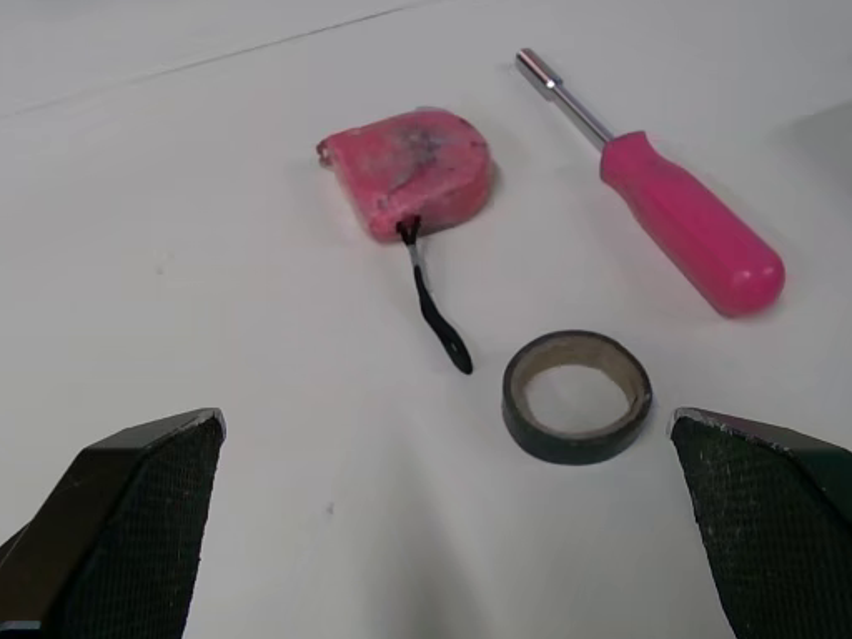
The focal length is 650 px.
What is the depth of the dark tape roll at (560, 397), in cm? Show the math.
Real span ≈ 4.1 cm
Endpoints: (503, 397), (651, 397)
Span in the image = 651 - 503 = 148 px
Depth = focal length · real span / span in the image = 650 · 4.1 / 148 = 18.0 cm
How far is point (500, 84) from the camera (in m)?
0.295
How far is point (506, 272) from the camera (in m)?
0.223
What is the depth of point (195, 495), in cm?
9.1
